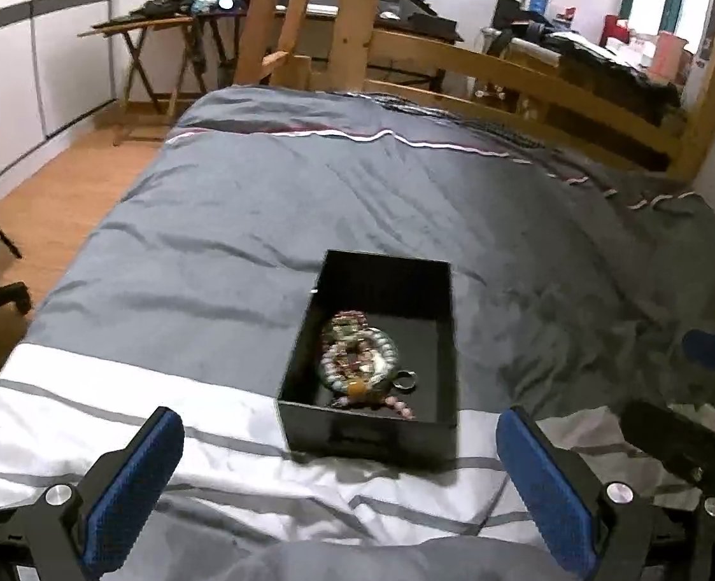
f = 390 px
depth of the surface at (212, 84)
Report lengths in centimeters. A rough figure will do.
187 centimeters
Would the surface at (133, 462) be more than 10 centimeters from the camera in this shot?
No
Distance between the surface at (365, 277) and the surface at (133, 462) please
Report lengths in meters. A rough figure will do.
0.31 meters
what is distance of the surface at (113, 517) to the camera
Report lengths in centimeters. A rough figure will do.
6 centimeters
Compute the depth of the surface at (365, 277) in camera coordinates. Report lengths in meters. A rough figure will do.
0.37 meters
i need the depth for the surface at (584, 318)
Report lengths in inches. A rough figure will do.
17 inches
